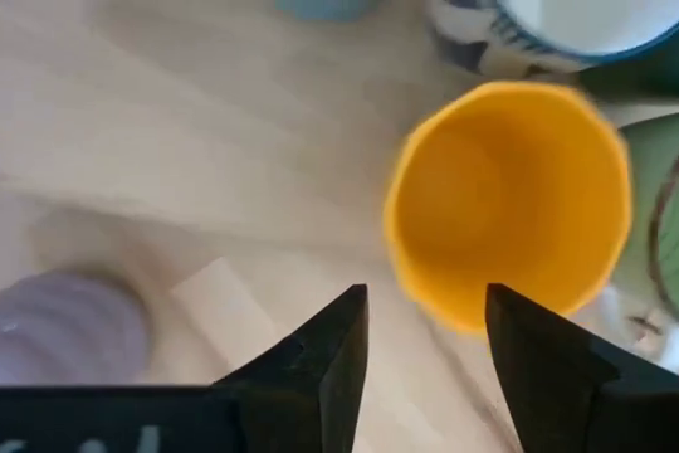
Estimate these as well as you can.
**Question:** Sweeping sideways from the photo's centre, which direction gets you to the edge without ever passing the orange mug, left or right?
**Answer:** left

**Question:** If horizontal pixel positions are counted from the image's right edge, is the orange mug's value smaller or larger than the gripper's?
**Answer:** smaller

